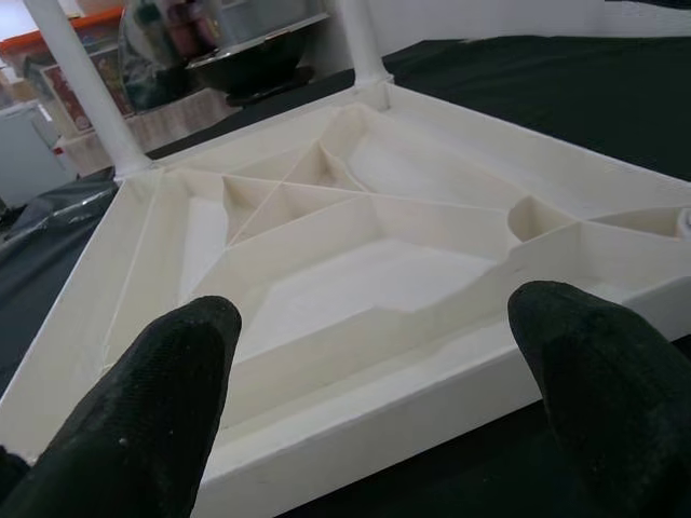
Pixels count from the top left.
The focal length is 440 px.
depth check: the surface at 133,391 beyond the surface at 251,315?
no
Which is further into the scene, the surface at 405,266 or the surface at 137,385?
surface at 405,266
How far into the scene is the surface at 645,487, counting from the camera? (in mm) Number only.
60
